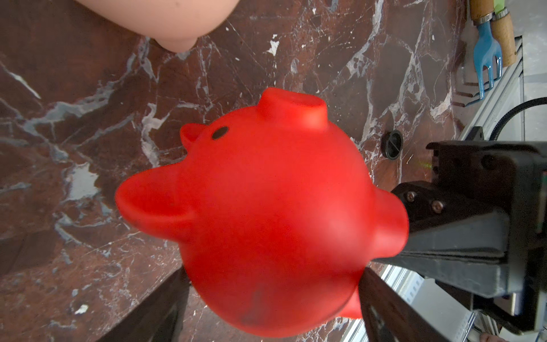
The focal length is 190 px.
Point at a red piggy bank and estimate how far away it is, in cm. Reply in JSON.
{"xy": [272, 209], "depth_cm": 6.6}
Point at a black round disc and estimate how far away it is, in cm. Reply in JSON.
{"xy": [392, 139], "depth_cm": 23.9}
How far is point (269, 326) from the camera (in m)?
0.075
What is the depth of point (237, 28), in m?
0.140
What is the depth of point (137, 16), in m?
0.071
